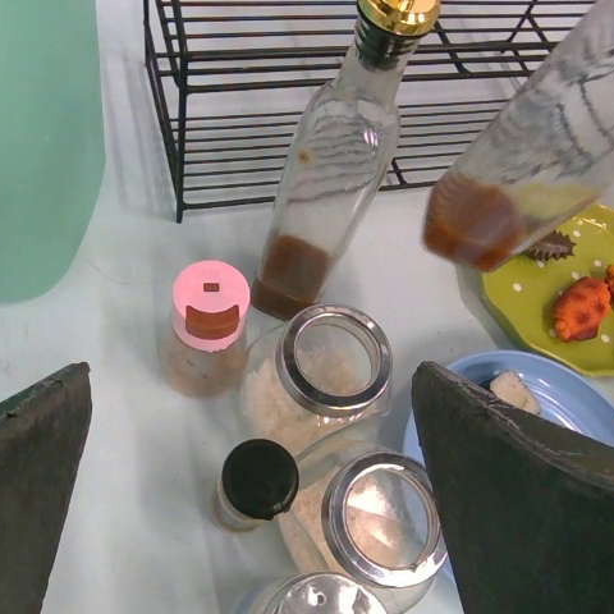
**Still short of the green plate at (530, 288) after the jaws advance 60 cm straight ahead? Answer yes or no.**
No

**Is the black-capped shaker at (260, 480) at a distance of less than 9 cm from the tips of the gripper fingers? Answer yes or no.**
No

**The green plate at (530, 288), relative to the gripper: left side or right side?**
Right

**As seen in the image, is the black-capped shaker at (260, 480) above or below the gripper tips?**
Below

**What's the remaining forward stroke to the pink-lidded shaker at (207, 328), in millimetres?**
Roughly 118 mm

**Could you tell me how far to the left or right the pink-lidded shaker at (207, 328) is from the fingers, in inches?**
Left 1 in

